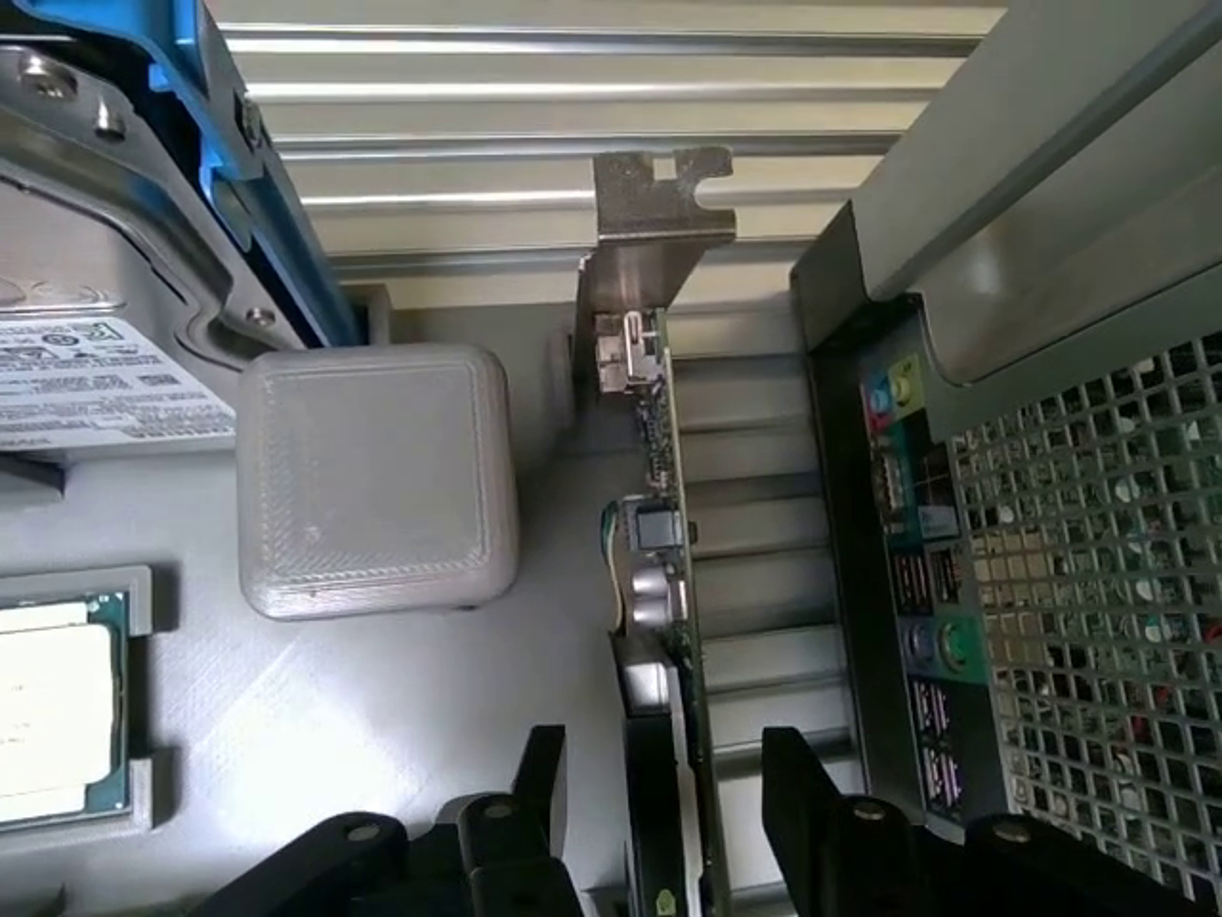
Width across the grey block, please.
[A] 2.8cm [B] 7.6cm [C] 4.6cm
[A] 2.8cm

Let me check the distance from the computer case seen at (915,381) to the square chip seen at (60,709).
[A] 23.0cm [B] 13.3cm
[A] 23.0cm

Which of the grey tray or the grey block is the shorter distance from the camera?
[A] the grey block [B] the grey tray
[A] the grey block

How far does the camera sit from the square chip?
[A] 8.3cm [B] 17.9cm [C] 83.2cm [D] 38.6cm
[B] 17.9cm

